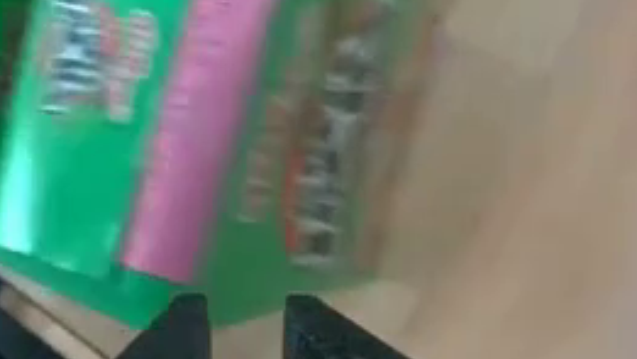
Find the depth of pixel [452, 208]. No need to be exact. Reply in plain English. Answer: Close to 0.22 m.
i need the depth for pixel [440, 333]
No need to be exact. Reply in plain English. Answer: Roughly 0.37 m from the viewpoint.
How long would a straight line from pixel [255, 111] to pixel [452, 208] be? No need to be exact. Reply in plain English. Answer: Around 0.12 m, point to point.
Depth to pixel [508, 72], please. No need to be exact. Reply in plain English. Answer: Somewhere near 0.22 m.
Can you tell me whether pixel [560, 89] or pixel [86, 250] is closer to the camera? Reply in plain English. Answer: That would be pixel [86, 250].
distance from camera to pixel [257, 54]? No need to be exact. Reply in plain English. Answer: I'd estimate 0.11 m.
